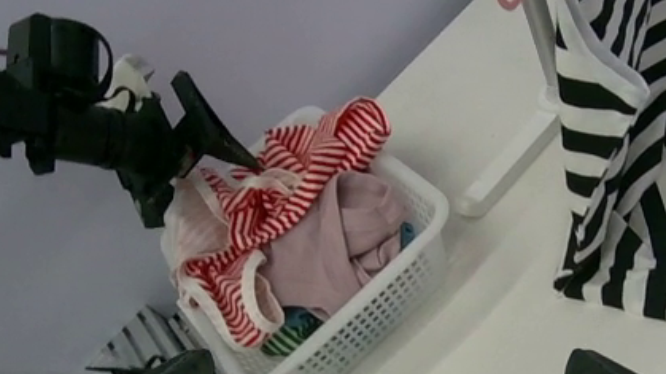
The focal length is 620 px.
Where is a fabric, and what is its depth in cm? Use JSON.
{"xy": [345, 241], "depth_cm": 64.2}
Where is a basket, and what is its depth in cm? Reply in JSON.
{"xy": [320, 362], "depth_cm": 59.9}
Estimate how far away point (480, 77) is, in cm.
84.6
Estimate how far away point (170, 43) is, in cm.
77.6
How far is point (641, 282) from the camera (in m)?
0.54
